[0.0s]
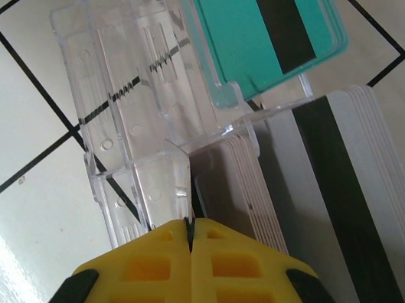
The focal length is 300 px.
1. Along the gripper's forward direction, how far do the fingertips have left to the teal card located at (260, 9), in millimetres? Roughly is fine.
35 mm
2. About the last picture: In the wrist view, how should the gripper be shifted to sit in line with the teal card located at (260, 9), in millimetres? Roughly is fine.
Right: 22 mm, then up: 63 mm
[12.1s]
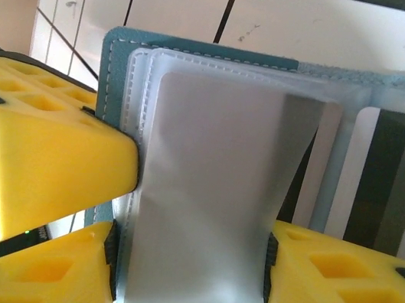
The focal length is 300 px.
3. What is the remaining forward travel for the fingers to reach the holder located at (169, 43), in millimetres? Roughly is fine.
14 mm
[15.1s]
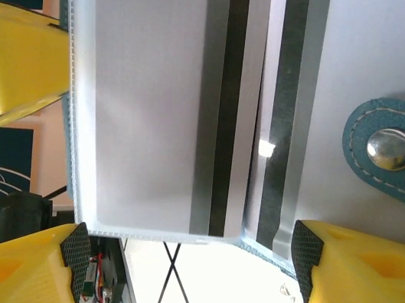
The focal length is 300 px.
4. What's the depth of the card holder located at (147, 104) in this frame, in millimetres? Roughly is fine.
103 mm
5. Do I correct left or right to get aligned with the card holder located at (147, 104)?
Left
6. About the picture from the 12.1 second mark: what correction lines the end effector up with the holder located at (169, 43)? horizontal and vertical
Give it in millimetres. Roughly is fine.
Left: 6 mm, then up: 56 mm
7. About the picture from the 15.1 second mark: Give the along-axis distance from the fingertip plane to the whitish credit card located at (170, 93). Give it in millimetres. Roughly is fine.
28 mm
